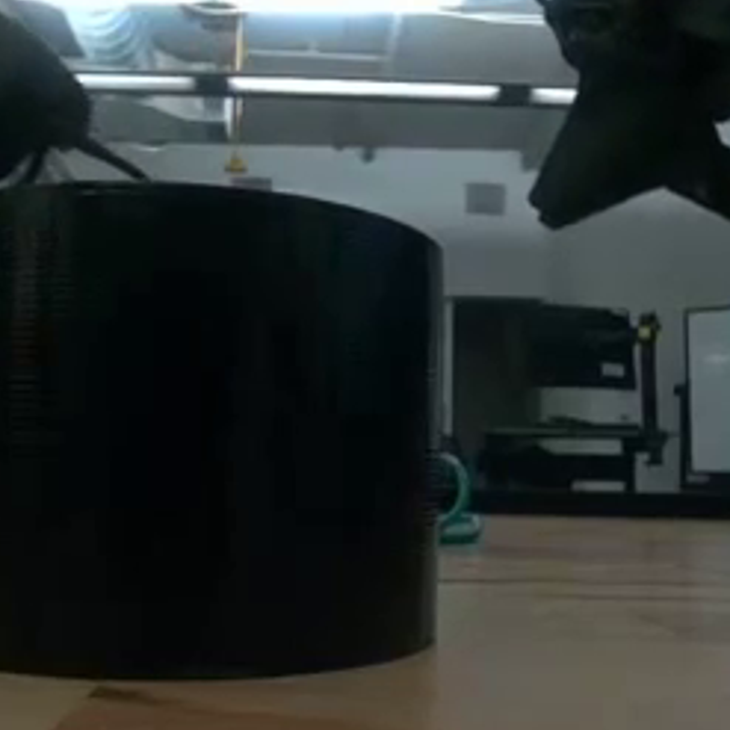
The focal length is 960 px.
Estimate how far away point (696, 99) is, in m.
0.440
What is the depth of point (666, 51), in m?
0.405
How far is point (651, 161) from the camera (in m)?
0.446
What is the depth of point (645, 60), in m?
0.404
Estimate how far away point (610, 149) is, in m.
0.424
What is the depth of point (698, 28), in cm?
41.9
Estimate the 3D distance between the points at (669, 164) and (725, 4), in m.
0.070
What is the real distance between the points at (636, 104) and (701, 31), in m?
0.044
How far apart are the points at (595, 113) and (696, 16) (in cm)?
5.7
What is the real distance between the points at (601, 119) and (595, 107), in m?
0.008
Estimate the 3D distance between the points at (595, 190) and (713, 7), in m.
0.090
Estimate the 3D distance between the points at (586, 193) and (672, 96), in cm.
5.9
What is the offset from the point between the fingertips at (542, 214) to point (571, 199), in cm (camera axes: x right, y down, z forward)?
1.5, -0.7, 0.2
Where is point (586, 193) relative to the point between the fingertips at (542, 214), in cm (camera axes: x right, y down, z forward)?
2.1, -1.0, 0.0
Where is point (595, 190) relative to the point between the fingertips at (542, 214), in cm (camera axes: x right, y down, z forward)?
2.5, -1.1, -0.1
